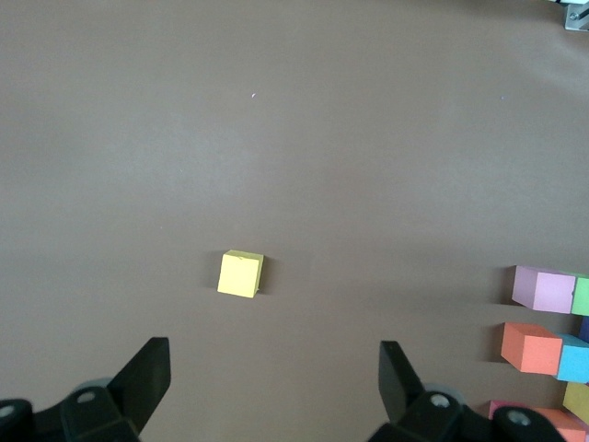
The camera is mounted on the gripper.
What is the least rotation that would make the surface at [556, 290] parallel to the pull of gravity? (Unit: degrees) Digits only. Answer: 89
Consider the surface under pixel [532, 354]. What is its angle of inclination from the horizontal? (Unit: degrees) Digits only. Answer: 1
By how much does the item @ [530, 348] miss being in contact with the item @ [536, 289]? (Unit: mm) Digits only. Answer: 37
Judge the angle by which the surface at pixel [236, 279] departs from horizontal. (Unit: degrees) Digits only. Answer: 1
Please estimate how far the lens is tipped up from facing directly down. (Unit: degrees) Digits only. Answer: 4
